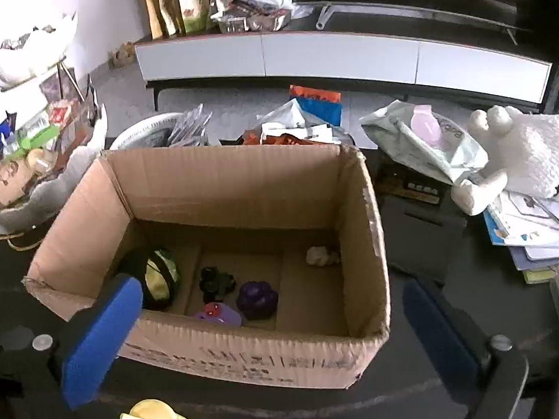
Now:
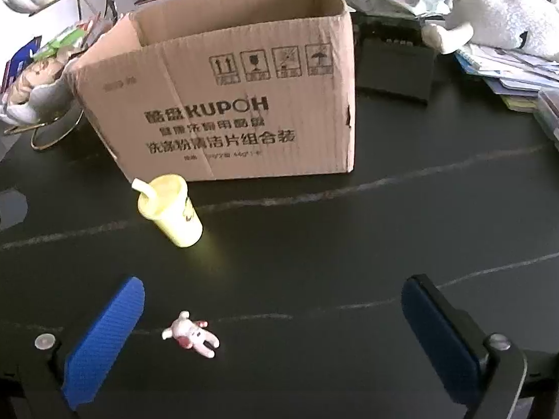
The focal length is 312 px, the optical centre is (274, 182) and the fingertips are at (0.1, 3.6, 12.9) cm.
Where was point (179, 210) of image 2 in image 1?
out of view
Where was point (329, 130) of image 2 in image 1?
[335, 380]
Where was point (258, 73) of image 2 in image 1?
[260, 362]
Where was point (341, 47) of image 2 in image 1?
[368, 356]
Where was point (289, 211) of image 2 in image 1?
out of view
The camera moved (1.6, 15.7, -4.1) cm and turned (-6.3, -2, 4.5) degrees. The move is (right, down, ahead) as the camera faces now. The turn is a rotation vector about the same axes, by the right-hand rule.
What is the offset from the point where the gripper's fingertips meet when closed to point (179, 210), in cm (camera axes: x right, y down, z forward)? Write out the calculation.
Same point in image 1: out of view, so can't triangulate
Depth by eye ≈ 22.6 cm
Right of the camera ≈ -7.1 cm
Down from the camera ≈ 2.1 cm
From the fingertips = (right, down, depth) - fingertips = (-7.1, 2.1, 22.6) - (0.1, 3.6, 12.9) = (-7.2, -1.5, 9.7) cm
Is that point where the fingertips would close? no
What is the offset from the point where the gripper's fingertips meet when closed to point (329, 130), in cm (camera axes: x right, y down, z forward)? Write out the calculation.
Same point in image 1: (335, 380)
Lens distortion: too large to triangulate
Depth by eye ≈ 24.0 cm
Right of the camera ≈ 4.4 cm
Down from the camera ≈ -4.0 cm
From the fingertips = (right, down, depth) - fingertips = (4.4, -4.0, 24.0) - (0.1, 3.6, 12.9) = (4.3, -7.6, 11.1) cm
Is that point where the fingertips would close? no
